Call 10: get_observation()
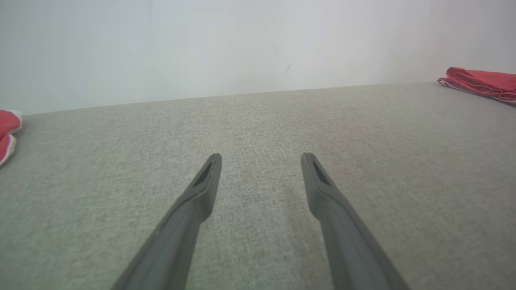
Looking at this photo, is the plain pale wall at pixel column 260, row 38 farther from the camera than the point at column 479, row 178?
yes
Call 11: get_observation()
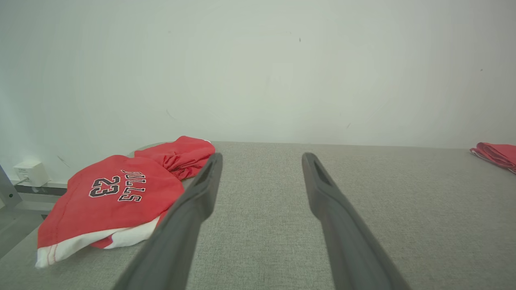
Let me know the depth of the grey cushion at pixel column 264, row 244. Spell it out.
twenty-two centimetres
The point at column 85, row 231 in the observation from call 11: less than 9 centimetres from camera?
no
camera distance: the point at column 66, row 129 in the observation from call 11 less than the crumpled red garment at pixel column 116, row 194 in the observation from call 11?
no
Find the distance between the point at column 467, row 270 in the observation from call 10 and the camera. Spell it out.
eight centimetres
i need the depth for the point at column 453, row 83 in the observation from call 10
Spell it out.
thirty-five centimetres
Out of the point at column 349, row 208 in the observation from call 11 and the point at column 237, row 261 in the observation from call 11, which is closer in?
the point at column 349, row 208 in the observation from call 11
